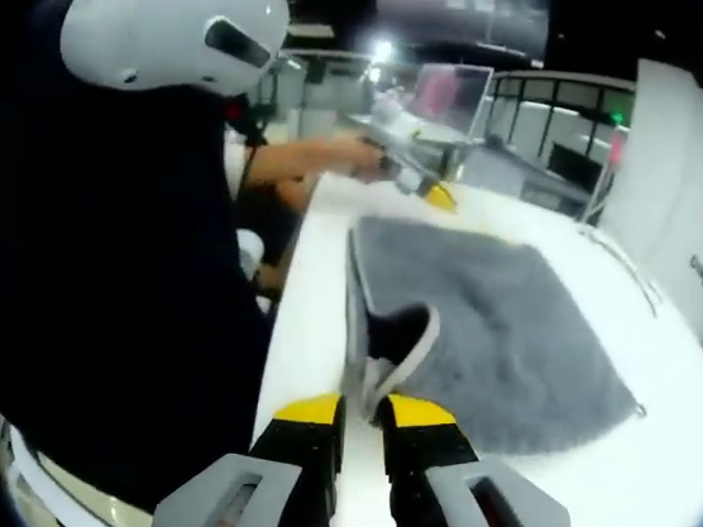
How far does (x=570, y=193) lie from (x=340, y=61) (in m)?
3.687

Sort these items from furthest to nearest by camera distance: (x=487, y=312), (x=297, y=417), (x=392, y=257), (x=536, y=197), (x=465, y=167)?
1. (x=465, y=167)
2. (x=536, y=197)
3. (x=392, y=257)
4. (x=487, y=312)
5. (x=297, y=417)

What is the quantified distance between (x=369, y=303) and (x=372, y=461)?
148 millimetres

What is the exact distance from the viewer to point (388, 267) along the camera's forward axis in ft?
1.019

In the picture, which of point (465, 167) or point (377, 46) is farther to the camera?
point (377, 46)

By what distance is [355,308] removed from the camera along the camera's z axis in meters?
0.259

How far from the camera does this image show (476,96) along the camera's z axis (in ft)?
1.938

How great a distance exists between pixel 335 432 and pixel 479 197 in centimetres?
74.0

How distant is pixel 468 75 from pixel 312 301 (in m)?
0.788

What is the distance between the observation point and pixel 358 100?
3625mm

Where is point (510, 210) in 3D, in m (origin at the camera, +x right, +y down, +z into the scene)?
(0.440, -0.151, 0.644)

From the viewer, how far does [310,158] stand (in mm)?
393

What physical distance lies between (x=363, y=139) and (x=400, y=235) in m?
0.165

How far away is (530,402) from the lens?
0.571 feet

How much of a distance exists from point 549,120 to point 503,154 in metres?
2.025

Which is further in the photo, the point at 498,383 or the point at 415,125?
the point at 415,125

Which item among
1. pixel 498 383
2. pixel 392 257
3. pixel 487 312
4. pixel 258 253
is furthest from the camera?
pixel 258 253

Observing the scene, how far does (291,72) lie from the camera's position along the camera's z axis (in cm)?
336.8

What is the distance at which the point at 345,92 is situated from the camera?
3.552 m

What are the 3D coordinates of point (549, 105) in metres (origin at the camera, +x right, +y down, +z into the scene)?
(3.111, -2.553, 2.824)

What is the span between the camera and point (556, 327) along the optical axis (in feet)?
0.843

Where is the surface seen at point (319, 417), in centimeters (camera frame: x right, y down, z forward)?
(-1.2, 5.5, 8.4)

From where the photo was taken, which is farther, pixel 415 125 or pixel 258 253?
pixel 258 253
